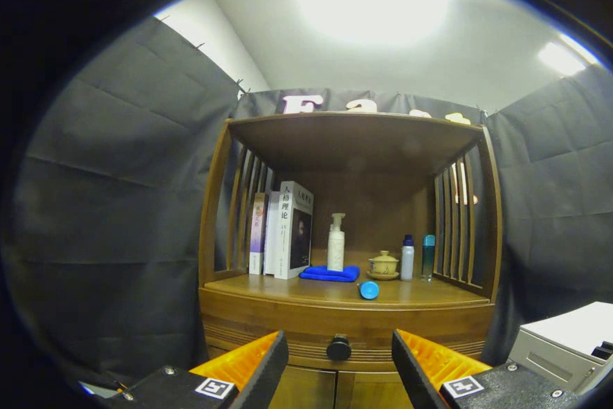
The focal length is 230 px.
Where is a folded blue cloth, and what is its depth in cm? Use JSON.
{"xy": [330, 274], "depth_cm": 54.8}
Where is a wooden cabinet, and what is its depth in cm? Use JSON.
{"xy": [346, 312], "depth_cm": 32.5}
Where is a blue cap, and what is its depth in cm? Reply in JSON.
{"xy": [407, 240], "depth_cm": 57.9}
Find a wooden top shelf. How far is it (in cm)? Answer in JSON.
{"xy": [353, 129], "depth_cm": 42.2}
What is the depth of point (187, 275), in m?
0.855
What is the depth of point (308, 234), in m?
0.655
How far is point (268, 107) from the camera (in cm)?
116.8
